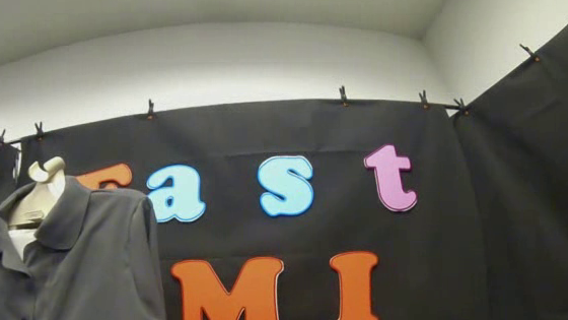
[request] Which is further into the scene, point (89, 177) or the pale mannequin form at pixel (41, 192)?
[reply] point (89, 177)
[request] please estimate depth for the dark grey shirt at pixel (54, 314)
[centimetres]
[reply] about 35.8 cm
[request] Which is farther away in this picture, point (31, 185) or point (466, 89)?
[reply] point (466, 89)
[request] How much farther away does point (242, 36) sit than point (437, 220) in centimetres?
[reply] about 109.4 cm
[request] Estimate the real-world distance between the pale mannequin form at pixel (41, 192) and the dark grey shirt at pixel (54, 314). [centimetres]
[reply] about 27.0 cm
